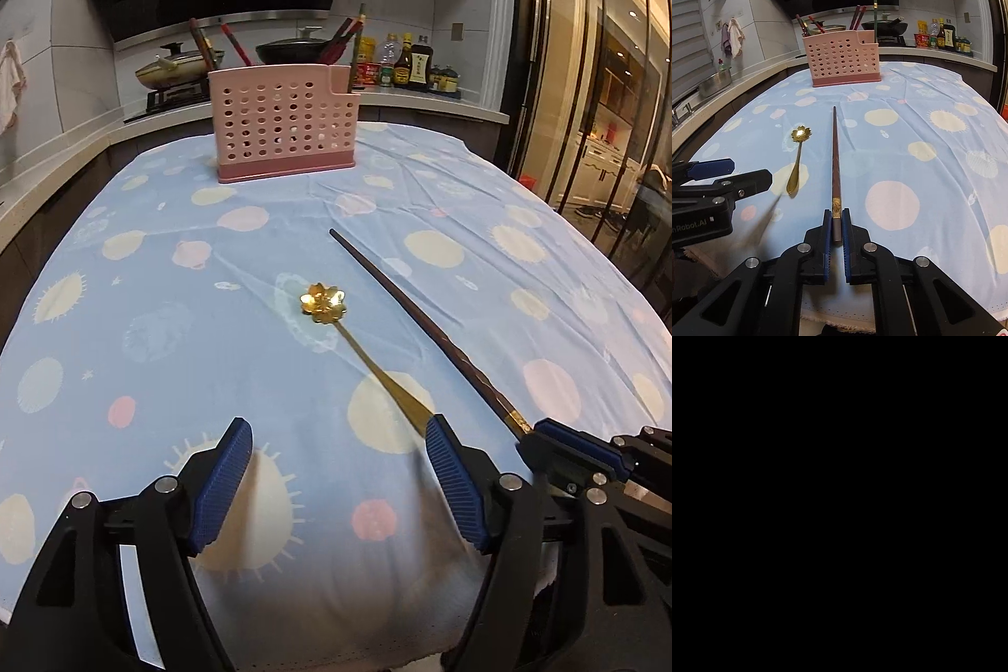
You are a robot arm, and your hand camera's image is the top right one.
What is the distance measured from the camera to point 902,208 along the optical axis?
128mm

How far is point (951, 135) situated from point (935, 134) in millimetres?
27

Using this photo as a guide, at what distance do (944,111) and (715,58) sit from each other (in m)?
1.426

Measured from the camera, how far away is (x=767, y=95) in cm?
45.5

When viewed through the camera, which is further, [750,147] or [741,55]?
[741,55]

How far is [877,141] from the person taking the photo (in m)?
0.198

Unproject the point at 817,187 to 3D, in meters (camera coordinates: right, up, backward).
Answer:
(-0.021, -0.018, -0.158)

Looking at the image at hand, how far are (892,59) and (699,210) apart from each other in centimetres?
98.6

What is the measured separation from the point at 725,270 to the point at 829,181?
0.132 metres

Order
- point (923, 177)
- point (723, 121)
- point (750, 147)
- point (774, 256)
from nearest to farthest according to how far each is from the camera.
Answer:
point (774, 256)
point (923, 177)
point (750, 147)
point (723, 121)

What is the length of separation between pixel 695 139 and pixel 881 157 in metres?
0.535

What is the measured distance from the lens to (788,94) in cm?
40.7

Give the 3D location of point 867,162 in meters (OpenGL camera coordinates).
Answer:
(0.029, 0.006, -0.173)

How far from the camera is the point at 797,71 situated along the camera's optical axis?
34.43 inches

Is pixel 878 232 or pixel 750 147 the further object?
pixel 750 147

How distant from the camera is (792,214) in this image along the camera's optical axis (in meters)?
0.139

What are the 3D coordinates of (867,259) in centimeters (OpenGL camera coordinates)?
(1.3, -4.3, -7.0)

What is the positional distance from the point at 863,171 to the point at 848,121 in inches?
4.16

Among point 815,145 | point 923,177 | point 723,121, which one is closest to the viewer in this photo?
point 923,177

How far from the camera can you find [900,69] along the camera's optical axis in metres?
0.479

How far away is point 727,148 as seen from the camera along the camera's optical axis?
254 millimetres

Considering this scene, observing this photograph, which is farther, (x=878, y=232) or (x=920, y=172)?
(x=920, y=172)

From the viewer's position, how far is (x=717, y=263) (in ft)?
0.347
